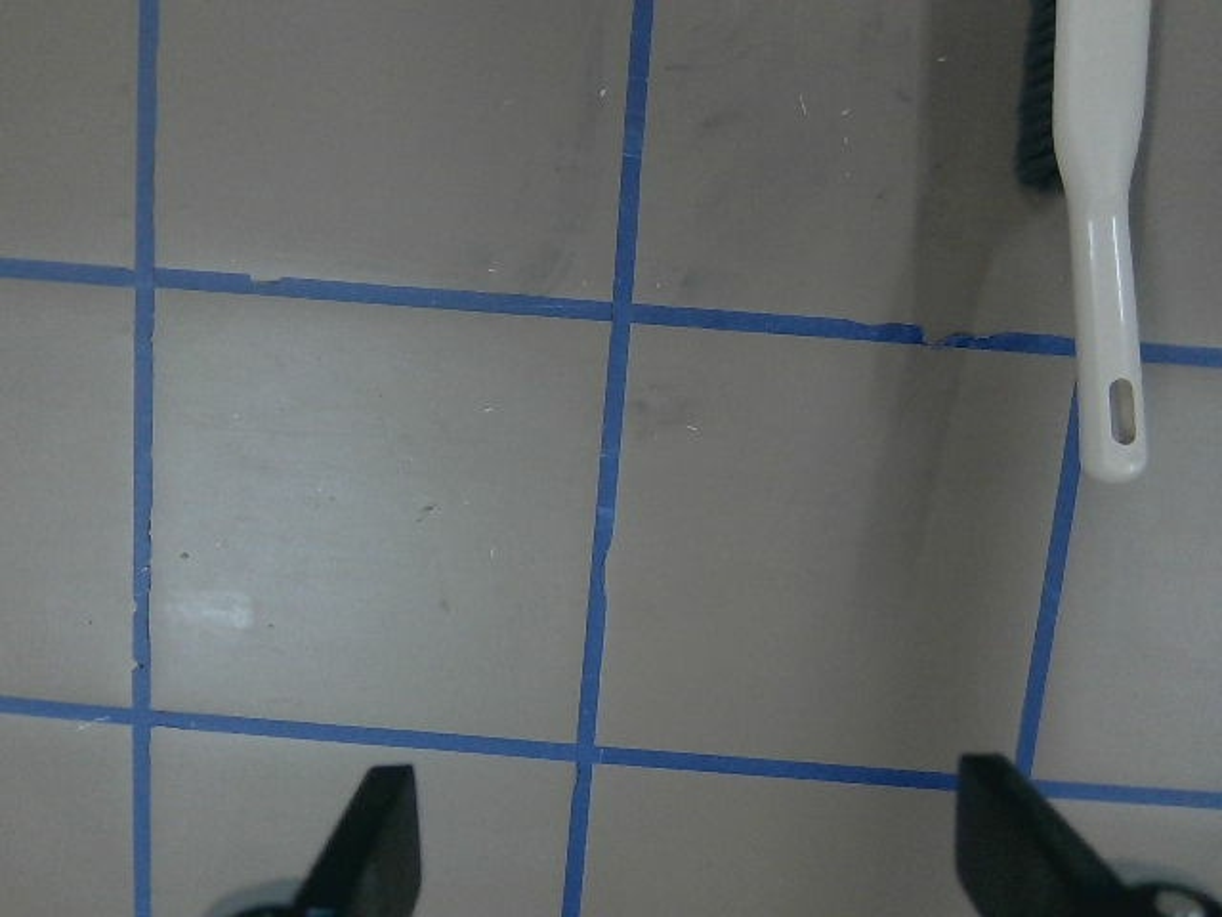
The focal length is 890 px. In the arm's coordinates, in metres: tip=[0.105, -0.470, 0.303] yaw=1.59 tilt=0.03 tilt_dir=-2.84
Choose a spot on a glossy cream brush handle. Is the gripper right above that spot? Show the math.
Glossy cream brush handle: at (1100, 33)
Spot straight below the gripper: (647, 527)
Error right in the picture ≈ 0.195 m
Error up in the picture ≈ 0.217 m
Picture right, in the arm's axes = (cos(yaw), sin(yaw)) = (cos(1.59), sin(1.59)) = (-0.019, 1.000)
Picture up, in the arm's axes = (-sin(yaw), cos(yaw)) = (-1.000, -0.019)
Move = error right × picture right + error up × picture up = 0.195 × (-0.019, 1.000) + 0.217 × (-1.000, -0.019) = (-0.221, 0.191) m
New position = tip + move = (0.105, -0.470) + (-0.221, 0.191) = (-0.116, -0.279) m
Length of the move = √((-0.221)² + 0.191²) = 0.292 m
Lined up (within 0.02 m)? 0.292 ≥ 0.02, so no
